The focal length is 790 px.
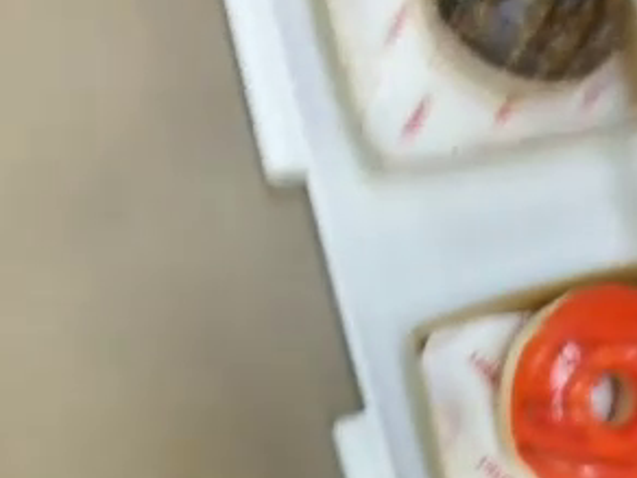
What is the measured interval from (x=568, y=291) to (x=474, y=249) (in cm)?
4.4

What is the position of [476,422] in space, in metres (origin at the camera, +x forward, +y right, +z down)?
(0.320, 0.066, 0.077)

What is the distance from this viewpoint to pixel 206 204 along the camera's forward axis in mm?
326

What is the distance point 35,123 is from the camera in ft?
1.058

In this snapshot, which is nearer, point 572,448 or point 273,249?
point 572,448

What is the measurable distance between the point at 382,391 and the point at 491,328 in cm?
5.9

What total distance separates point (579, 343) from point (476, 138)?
3.98 inches

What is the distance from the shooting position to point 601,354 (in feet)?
0.960

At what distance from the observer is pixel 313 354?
12.69 inches

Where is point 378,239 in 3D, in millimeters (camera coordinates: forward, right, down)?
(318, 24, 0)

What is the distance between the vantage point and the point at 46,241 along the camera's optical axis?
1.038ft

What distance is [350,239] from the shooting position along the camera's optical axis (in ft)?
1.015

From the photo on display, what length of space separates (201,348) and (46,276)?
0.235ft

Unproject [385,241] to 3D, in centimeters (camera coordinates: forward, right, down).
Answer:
(32.0, 2.7, 0.1)

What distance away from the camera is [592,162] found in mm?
345

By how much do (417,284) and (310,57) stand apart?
0.103m

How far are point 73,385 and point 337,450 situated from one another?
0.369 ft

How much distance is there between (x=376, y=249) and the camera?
1.040 feet

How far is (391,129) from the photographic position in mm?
332

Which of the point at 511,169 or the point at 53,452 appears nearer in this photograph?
the point at 53,452
